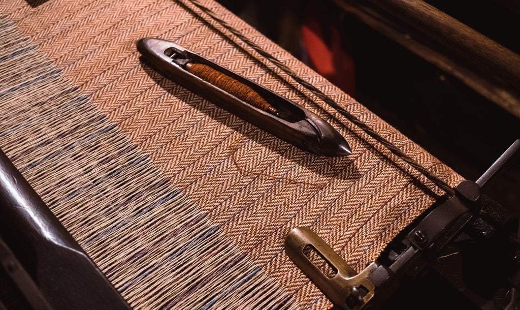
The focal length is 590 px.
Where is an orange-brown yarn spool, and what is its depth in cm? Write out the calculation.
Position in the image: (230, 86)
Edge pixels: (187, 63), (278, 112)
Span in pixels = sqrt((278 - 187)^2 + (112 - 63)^2) = 103 px
Real span ≈ 14.5 cm
Distance = focal length * real span / span in pixels = 590 * 14.5 / 103 = 83.1 cm
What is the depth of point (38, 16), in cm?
98.3
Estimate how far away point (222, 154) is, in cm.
82.6
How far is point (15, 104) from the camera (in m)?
0.876
